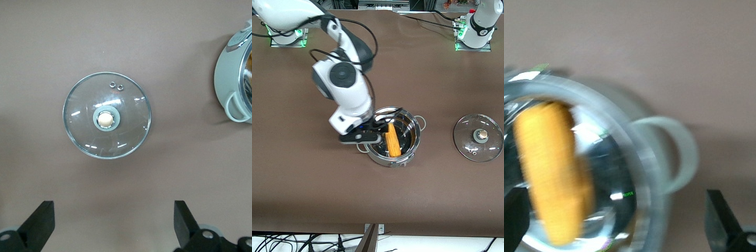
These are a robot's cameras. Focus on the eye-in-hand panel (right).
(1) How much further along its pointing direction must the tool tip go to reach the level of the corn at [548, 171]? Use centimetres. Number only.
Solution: 13.1
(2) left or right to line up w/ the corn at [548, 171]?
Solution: left
